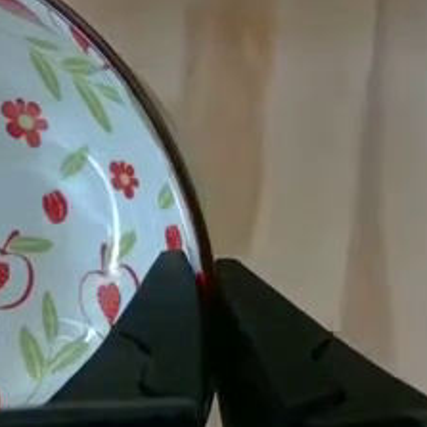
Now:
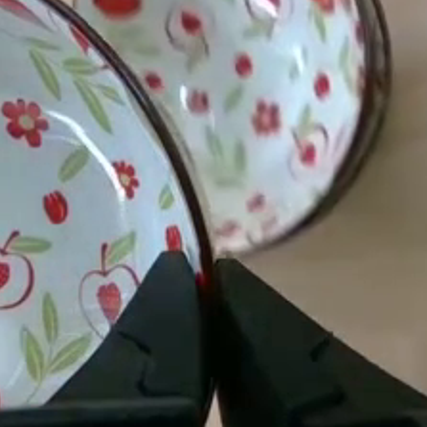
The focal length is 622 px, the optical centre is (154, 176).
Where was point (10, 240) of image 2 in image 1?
moved
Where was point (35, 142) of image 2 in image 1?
moved
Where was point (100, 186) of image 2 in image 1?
moved
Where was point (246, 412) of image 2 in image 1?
on the gripper
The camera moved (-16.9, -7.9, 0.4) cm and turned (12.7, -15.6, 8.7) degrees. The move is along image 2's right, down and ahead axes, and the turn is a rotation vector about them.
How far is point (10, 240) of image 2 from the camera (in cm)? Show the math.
Same point in image 1: it moved, so can't triangulate
Depth by eye ≈ 15.0 cm
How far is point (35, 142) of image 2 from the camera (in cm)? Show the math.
Same point in image 1: it moved, so can't triangulate
Depth by eye ≈ 14.3 cm
